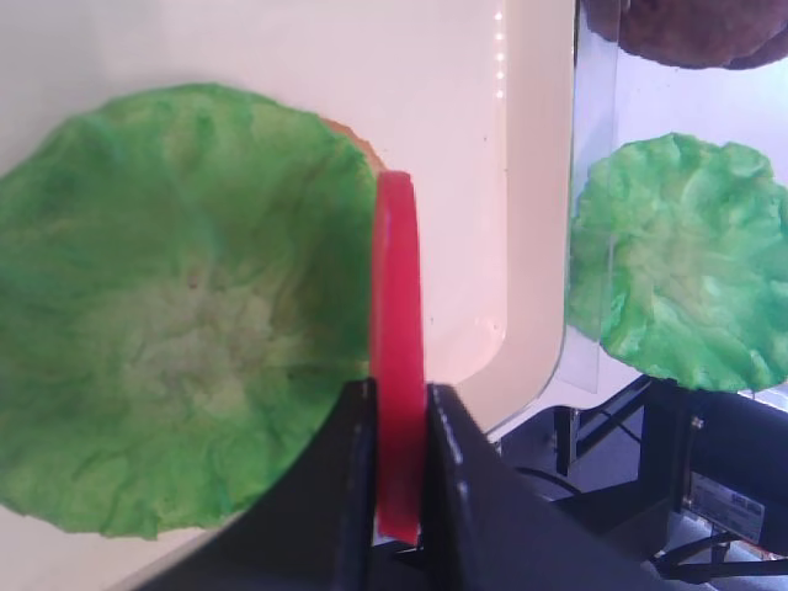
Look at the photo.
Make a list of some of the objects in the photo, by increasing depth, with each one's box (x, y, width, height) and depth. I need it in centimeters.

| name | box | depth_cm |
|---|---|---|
| green toy lettuce | [0, 85, 374, 453] | 14.8 |
| white tray | [0, 0, 574, 591] | 22.6 |
| green toy lettuce | [566, 134, 222, 258] | 27.0 |

